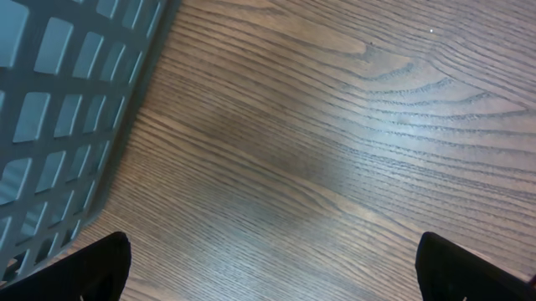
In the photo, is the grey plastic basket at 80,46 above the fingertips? Yes.
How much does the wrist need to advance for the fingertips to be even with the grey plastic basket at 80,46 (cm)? Around 8.3 centimeters.
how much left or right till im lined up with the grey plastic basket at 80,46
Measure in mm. Left by 100 millimeters.
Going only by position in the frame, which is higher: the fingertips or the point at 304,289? The fingertips.
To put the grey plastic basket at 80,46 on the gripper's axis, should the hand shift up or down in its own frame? Up.
